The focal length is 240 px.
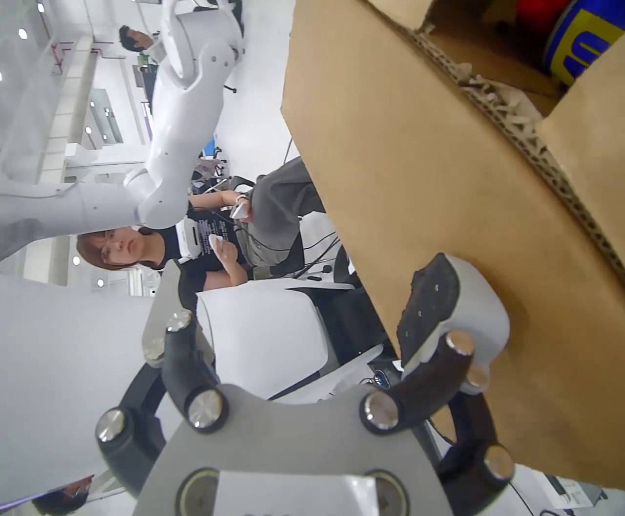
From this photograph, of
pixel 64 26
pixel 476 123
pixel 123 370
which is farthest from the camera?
pixel 64 26

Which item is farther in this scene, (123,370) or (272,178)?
(272,178)

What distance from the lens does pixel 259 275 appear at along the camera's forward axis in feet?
3.69

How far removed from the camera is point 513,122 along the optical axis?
0.07 metres

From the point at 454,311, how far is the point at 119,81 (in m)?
6.50

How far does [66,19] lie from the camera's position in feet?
12.05

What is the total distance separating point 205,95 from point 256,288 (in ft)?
1.01

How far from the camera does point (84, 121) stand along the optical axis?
172.47 inches

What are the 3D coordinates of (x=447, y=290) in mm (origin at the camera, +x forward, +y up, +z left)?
(77, -13, -50)

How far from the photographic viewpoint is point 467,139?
0.08 meters

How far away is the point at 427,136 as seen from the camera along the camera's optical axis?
0.309 ft

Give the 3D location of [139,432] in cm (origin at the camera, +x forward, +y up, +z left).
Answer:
(6.3, -5.1, 4.5)

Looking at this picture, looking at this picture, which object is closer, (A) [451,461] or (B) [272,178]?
(A) [451,461]

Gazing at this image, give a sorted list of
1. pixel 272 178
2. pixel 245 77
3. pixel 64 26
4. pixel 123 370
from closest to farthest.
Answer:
pixel 123 370
pixel 272 178
pixel 245 77
pixel 64 26

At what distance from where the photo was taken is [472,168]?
78mm

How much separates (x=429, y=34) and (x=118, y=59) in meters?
6.49

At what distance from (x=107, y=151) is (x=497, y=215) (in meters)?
6.33

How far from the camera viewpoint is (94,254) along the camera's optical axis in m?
0.80

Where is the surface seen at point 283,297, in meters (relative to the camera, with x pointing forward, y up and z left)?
(0.403, -0.080, 0.032)

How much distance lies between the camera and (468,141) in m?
0.08

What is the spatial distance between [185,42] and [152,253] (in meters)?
0.86

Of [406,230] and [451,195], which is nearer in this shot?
[451,195]
